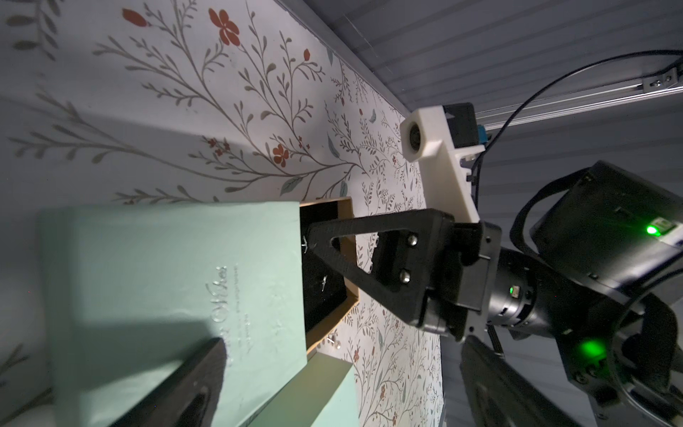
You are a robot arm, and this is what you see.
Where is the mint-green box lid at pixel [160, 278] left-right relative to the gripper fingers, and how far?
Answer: Left: 6.1 centimetres.
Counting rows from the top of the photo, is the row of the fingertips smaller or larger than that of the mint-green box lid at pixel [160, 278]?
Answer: Larger.
